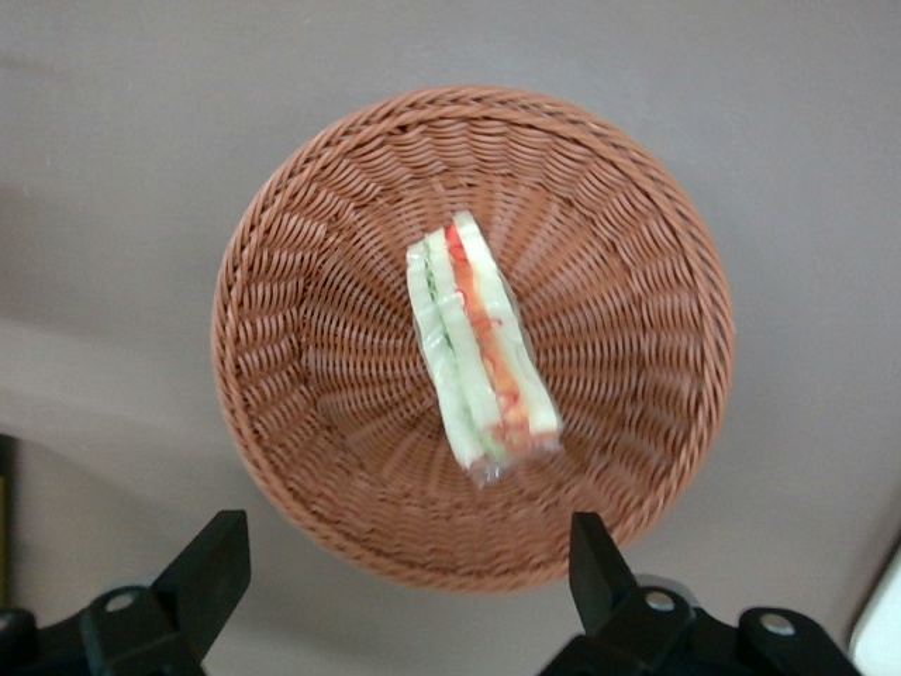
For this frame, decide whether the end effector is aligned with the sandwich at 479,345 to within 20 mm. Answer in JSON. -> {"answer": false}
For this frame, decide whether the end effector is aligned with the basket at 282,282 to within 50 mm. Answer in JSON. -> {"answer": false}
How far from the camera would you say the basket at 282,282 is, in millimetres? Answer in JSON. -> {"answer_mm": 333}
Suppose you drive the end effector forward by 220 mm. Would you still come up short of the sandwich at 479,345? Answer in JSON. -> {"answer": false}
